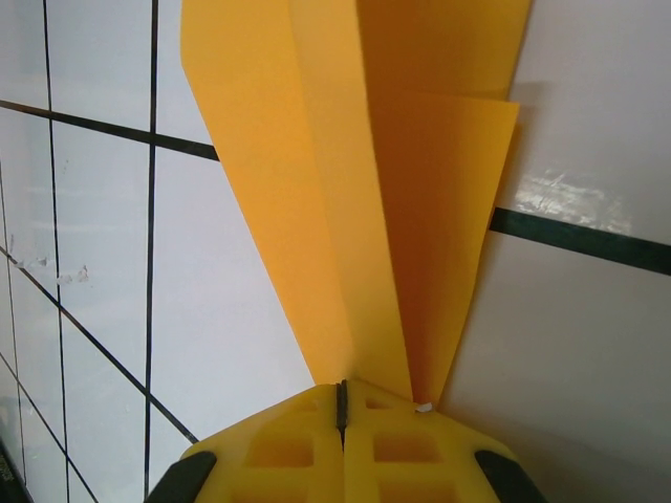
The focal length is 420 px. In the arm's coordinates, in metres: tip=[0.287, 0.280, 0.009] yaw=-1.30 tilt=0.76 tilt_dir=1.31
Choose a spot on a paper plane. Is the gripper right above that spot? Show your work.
Paper plane: pixel (346, 210)
Where the gripper would land: (353, 403)
Offset right in the image ≈ 0.004 m
Offset up in the image ≈ 0.045 m
Image right, in the arm's axes = (cos(yaw), sin(yaw)) = (cos(-1.30), sin(-1.30)) = (0.267, -0.964)
Image up, in the arm's axes = (-sin(yaw), cos(yaw)) = (0.964, 0.267)
Move = offset right * image right + offset up * image up = 0.004 * (0.267, -0.964) + 0.045 * (0.964, 0.267) = (0.044, 0.008) m
New position = tip + move = (0.287, 0.280) + (0.044, 0.008) = (0.331, 0.288) m
Length of the move = sqrt(0.044^2 + 0.008^2) = 0.045 m
Lined up (within 0.02 m)? 0.045 >= 0.02, so no
